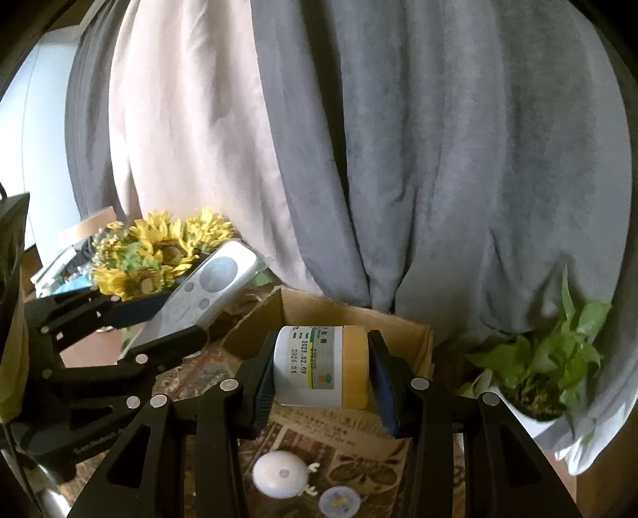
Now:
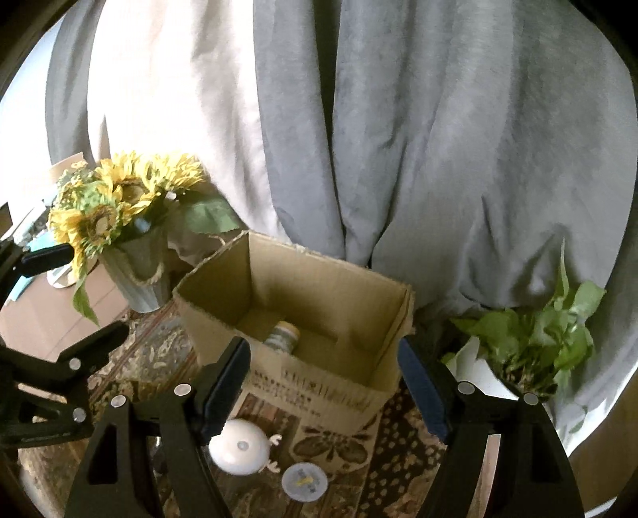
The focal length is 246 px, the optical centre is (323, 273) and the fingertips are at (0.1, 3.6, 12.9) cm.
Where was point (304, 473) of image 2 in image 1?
[339, 495]
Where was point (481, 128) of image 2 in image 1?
[479, 177]
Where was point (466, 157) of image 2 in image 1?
[468, 205]
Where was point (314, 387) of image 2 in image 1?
[349, 421]
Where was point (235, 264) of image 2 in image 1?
[271, 317]
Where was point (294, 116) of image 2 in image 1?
[314, 182]
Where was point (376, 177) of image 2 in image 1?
[392, 229]
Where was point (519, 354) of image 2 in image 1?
[533, 377]
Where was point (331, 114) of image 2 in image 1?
[346, 176]
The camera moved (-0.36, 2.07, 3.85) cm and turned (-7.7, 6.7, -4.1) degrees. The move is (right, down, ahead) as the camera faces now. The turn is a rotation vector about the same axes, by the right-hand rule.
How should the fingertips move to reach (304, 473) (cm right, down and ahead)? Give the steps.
Same point in image 1: (339, 495)
Lens distortion: too large to triangulate
Depth by eye ≈ 20.5 cm
Right of the camera ≈ -2.1 cm
Down from the camera ≈ 22.1 cm
From the fingertips = (right, down, depth) − fingertips = (-2.1, 22.1, 20.5) − (0.1, 3.6, 12.9) = (-2.2, 18.5, 7.6) cm
Between the fingers? no
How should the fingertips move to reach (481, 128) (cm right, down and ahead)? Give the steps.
Same point in image 1: (479, 177)
Lens distortion: too large to triangulate
Depth by eye ≈ 16.2 cm
Right of the camera ≈ 14.6 cm
Down from the camera ≈ -13.4 cm
From the fingertips = (right, down, depth) − fingertips = (14.6, -13.4, 16.2) − (0.1, 3.6, 12.9) = (14.5, -17.0, 3.3) cm
Between the fingers? no
